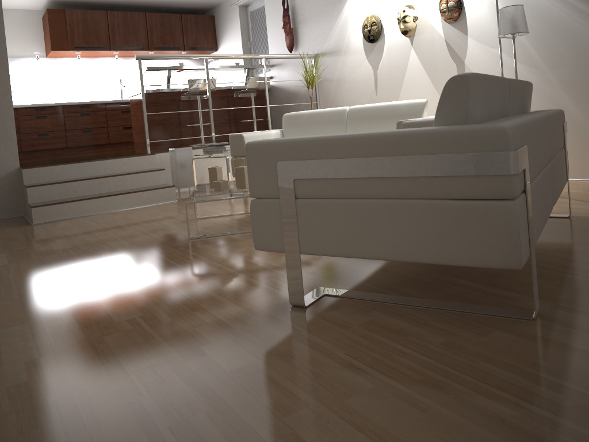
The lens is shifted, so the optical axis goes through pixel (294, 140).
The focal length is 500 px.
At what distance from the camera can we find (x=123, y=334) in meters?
1.62

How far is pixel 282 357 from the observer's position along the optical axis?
1.37m

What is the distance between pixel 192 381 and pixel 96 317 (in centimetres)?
69

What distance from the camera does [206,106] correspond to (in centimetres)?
708

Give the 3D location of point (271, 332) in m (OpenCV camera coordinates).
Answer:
(-0.07, 0.59, 1.53)

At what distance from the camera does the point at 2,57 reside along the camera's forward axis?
463 centimetres

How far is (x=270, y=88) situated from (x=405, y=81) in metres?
2.80

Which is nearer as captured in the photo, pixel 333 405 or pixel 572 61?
pixel 333 405

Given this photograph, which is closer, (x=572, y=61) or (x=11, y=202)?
(x=572, y=61)

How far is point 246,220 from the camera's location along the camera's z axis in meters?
3.42

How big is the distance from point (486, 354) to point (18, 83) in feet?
27.2

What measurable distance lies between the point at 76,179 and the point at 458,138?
4.01 metres

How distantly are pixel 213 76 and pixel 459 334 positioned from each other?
8.29m

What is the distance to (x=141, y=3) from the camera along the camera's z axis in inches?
323

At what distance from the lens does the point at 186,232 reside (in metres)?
3.21

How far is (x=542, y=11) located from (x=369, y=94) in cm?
215

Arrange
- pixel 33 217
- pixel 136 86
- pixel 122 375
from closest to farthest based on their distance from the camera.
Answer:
pixel 122 375
pixel 33 217
pixel 136 86

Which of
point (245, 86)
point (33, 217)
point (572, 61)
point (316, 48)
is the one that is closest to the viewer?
point (572, 61)

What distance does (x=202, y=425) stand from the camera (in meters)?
1.08

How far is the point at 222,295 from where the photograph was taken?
6.29ft

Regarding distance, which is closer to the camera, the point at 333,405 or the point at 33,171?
the point at 333,405

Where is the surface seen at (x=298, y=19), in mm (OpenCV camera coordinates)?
(51, -1628, 6808)

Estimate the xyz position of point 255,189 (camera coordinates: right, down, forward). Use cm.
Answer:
(-14, 17, 178)
